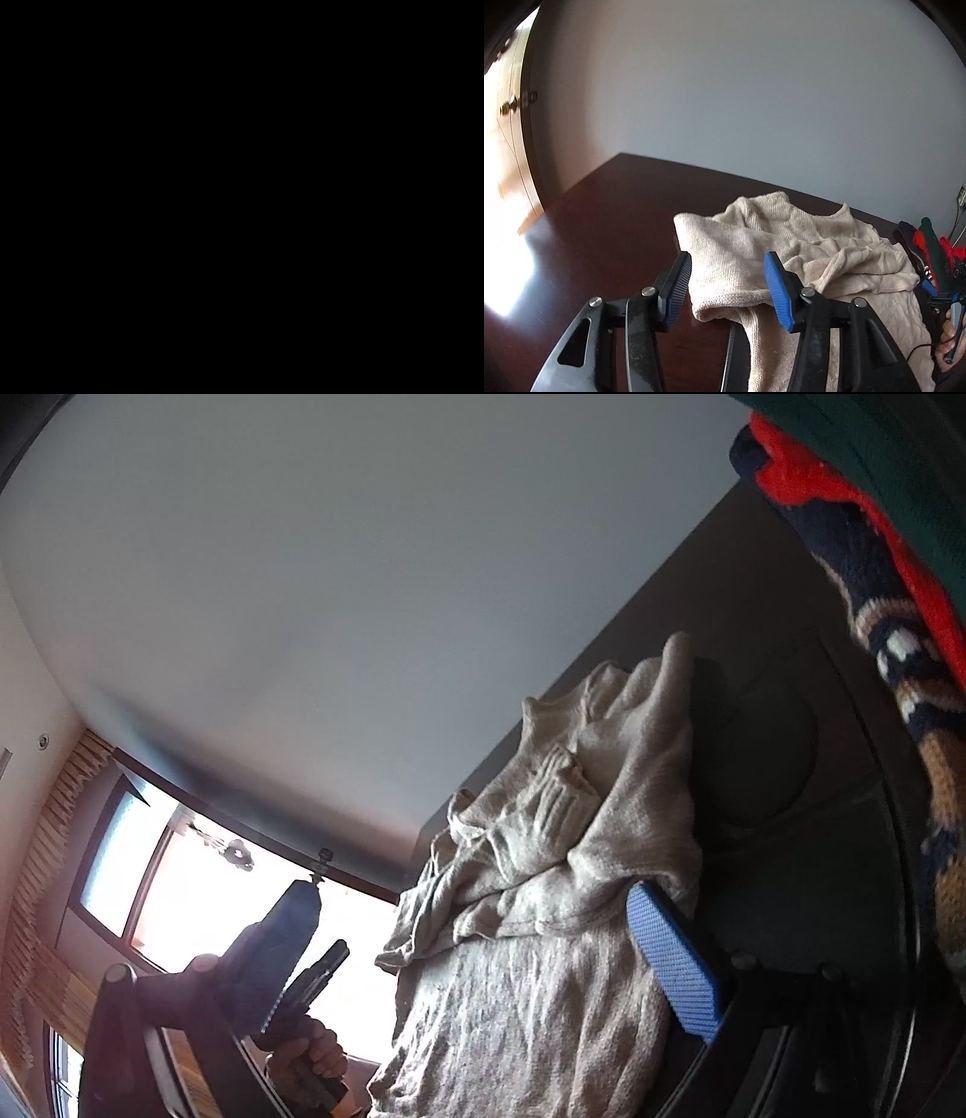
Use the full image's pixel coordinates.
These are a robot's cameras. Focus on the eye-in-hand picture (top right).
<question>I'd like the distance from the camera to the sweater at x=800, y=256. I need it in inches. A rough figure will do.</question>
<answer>9 in.</answer>
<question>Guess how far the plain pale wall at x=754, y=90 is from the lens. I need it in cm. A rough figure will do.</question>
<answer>The depth is 35 cm.</answer>
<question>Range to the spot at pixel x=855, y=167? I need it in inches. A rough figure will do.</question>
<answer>Approximately 15 in.</answer>
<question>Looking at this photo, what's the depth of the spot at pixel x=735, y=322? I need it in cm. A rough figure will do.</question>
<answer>Roughly 17 cm.</answer>
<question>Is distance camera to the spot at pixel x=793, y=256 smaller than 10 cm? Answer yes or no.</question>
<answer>No</answer>
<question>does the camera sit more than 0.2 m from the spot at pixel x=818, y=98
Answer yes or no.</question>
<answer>Yes</answer>
